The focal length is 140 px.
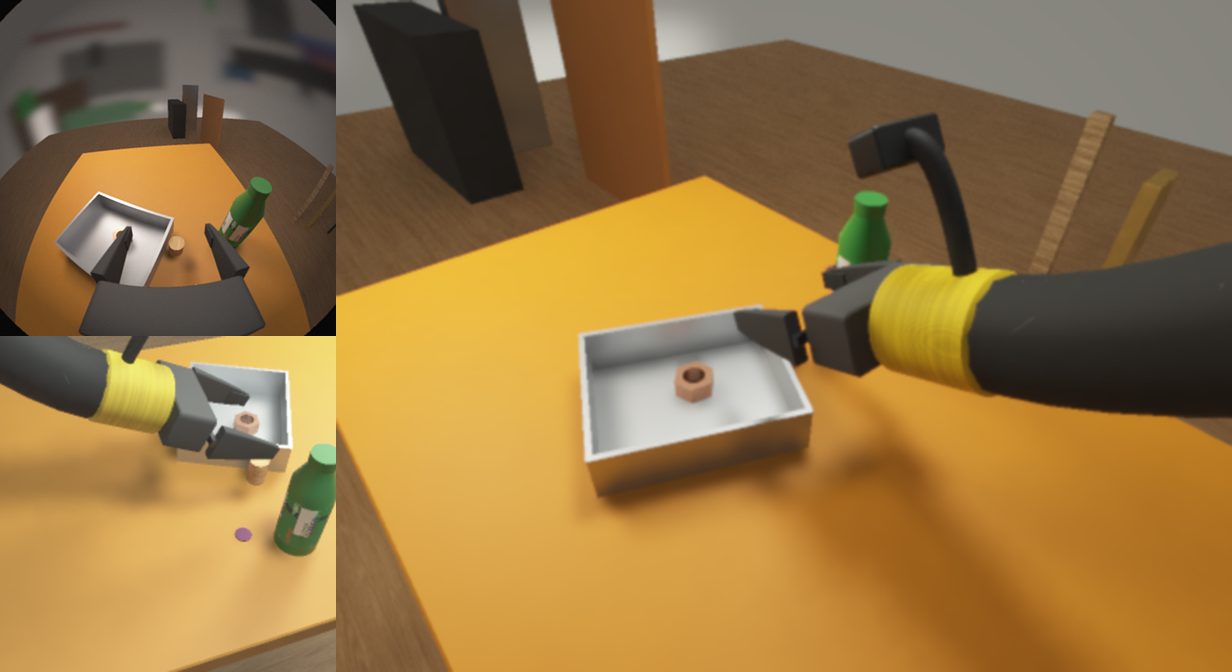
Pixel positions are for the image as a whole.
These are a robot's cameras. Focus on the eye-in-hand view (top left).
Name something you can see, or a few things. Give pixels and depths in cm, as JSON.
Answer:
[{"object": "tray", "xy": [98, 237], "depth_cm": 21.5}, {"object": "bottle", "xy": [245, 211], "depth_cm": 14.5}, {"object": "cylinder", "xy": [176, 245], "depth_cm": 18.1}]

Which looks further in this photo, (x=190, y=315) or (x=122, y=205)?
(x=122, y=205)

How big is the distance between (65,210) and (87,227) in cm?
9.3

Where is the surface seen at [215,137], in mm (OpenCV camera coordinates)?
(782, -501, 2117)

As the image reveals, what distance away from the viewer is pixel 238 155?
2343 millimetres

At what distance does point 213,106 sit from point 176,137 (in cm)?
111.1

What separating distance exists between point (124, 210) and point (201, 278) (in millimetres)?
190

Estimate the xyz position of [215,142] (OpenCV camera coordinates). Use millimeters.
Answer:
(787, -411, 2143)

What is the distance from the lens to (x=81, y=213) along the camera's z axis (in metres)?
0.215

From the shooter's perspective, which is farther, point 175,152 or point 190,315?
point 175,152

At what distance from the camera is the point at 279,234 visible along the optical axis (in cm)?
99.7

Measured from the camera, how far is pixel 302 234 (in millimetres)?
899

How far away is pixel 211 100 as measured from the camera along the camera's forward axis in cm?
202.8

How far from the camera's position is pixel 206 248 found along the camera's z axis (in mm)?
205

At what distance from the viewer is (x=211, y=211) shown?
27.0cm

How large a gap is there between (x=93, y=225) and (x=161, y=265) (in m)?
0.157

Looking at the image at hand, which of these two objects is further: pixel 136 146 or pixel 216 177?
pixel 136 146

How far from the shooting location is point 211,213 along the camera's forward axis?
0.881 feet
